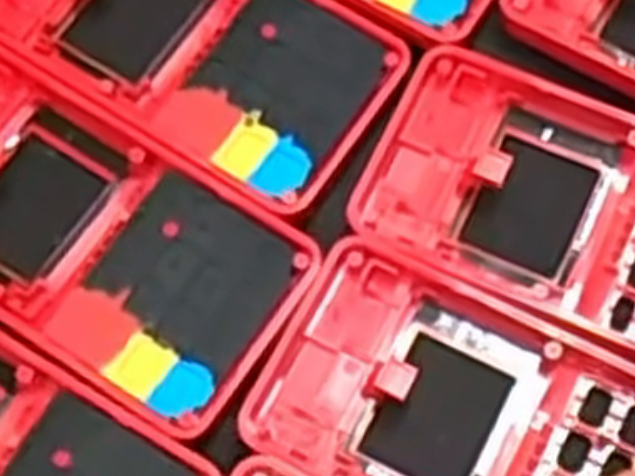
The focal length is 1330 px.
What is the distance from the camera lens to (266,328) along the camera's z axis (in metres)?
0.345

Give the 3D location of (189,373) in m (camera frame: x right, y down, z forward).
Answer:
(-0.032, 0.034, 0.342)

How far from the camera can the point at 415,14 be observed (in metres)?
0.373

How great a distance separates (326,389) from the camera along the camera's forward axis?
1.116ft

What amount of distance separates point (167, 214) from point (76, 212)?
30mm

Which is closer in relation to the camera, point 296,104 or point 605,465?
point 605,465

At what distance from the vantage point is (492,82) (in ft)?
1.192

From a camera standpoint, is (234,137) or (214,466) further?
(234,137)

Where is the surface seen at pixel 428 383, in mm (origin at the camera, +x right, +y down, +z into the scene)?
(29, 37, 345)

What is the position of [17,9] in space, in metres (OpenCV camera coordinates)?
(-0.087, -0.066, 0.386)

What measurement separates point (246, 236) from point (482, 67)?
0.260 feet

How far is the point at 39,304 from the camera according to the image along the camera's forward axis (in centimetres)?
35.1

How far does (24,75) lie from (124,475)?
11.6 cm

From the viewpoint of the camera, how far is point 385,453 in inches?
13.30

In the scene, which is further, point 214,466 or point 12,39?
point 12,39

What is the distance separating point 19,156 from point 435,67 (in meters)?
0.119

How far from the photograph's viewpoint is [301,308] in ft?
1.135

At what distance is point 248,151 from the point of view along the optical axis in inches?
14.32

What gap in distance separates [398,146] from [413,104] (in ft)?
0.042

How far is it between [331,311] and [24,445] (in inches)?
3.28

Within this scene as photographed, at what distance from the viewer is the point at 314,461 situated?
332 millimetres
